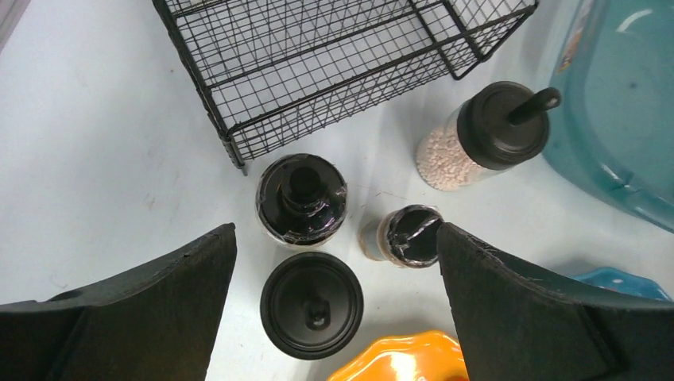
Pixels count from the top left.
Input: Reading the scene right to left like a line of text, which comes first, the black cap at <312, 293> or the jar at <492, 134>?
Output: The jar
Input: With the gripper at the image centre, which of its sides is less likely to bump the jar, left or right?
Output: Left
